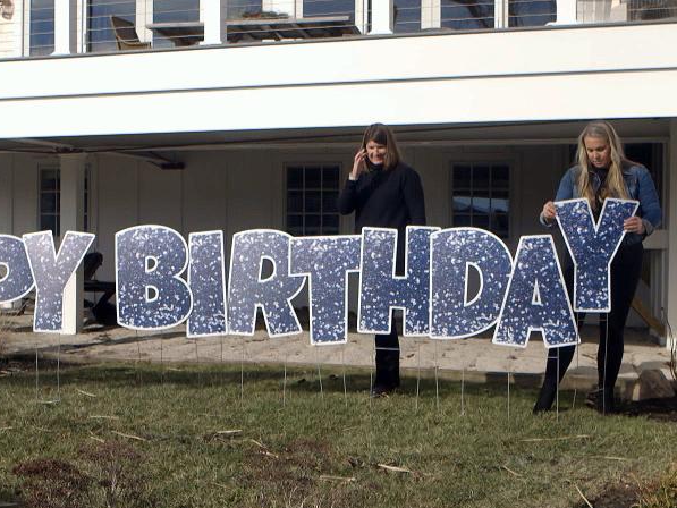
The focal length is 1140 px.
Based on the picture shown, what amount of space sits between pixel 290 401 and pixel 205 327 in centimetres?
82

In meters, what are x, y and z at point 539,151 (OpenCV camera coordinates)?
(2.63, -1.35, 14.97)

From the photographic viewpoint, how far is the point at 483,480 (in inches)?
220

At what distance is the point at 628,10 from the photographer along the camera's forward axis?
11.5 m

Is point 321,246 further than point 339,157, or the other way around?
point 339,157

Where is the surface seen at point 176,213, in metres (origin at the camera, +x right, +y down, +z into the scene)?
(-2.35, -0.58, 16.43)

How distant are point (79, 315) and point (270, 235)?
18.9 ft

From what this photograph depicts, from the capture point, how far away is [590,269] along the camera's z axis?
7107 mm

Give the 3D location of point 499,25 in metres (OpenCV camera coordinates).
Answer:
(1.92, -2.73, 13.63)

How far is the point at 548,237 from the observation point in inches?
280

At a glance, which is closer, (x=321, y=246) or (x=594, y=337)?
(x=321, y=246)

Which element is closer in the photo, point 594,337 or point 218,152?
point 594,337

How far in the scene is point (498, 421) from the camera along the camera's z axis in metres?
6.93

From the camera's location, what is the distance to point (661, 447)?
20.5ft

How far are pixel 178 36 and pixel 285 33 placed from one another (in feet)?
4.46

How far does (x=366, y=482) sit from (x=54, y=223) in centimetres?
1288

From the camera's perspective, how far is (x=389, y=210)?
7.71 metres

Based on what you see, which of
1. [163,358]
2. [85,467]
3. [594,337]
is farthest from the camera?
[594,337]

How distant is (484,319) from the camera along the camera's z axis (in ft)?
24.0

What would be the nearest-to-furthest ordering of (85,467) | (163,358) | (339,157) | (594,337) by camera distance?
(85,467), (163,358), (594,337), (339,157)

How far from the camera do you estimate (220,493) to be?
17.5ft

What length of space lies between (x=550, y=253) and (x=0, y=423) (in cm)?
354

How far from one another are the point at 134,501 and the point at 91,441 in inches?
49.5
